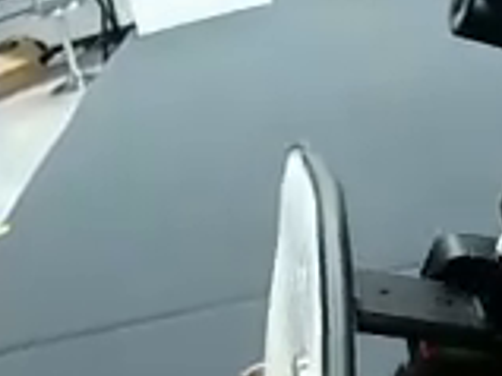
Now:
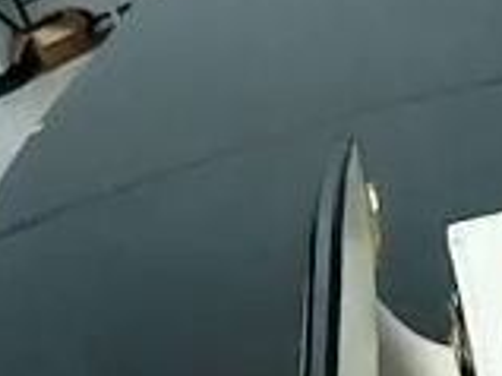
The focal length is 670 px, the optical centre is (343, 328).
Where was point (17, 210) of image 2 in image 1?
out of view
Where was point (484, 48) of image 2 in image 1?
[418, 213]
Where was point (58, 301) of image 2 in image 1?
out of view
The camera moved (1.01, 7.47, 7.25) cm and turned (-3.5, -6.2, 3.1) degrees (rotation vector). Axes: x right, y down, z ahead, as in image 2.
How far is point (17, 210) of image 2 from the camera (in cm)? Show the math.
Same point in image 1: out of view, so can't triangulate
Depth ~ 47.7 cm
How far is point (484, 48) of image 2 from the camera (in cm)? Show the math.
Same point in image 1: (418, 213)
Lens distortion: too large to triangulate
Depth ~ 45.9 cm
